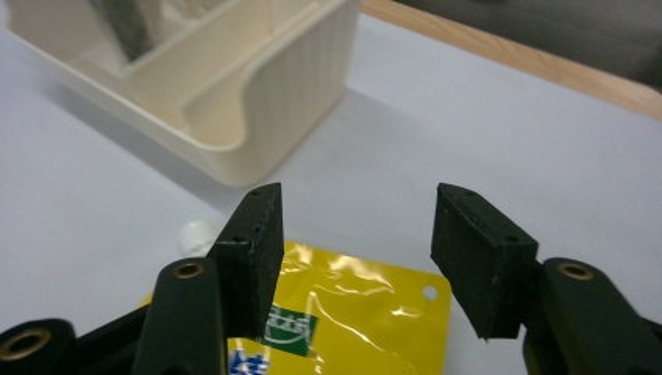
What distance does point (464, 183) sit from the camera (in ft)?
0.736

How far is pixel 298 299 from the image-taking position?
17.3 centimetres

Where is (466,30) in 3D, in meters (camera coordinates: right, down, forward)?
(0.143, -0.165, 0.356)

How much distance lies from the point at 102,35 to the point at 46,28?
42 mm

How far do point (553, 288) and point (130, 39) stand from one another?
240 mm

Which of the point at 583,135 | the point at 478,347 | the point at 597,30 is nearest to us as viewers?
the point at 478,347

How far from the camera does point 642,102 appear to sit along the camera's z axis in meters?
0.297

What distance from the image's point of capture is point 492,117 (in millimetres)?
257

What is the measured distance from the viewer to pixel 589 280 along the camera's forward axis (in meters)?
0.063

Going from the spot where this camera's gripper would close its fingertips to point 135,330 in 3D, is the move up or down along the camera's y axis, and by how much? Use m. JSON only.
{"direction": "down", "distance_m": 0.020}

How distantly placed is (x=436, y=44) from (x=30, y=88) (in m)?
0.346

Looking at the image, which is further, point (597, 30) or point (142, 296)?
point (597, 30)

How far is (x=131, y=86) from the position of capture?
19.7 cm

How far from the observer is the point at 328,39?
0.191 metres

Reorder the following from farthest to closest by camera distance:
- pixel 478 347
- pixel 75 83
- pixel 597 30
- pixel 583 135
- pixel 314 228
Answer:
pixel 597 30 → pixel 583 135 → pixel 75 83 → pixel 314 228 → pixel 478 347

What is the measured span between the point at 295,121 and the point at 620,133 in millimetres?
240

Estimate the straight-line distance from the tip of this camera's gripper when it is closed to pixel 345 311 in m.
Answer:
0.079

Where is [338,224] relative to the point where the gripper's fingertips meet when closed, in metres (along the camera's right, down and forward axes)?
(-0.004, 0.016, 0.095)

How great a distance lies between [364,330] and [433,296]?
38mm

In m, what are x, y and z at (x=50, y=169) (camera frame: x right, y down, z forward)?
(-0.191, -0.012, 0.230)

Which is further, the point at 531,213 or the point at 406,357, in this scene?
the point at 531,213

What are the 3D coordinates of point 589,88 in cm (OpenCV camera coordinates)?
(23.6, -9.0, 30.7)

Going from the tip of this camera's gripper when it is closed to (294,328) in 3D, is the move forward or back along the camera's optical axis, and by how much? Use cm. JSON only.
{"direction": "forward", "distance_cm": 5.3}

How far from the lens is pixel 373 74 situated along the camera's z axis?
284 mm

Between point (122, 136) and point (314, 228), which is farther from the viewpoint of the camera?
point (122, 136)

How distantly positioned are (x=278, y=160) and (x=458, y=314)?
139 mm

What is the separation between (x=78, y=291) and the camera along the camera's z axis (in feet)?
0.605
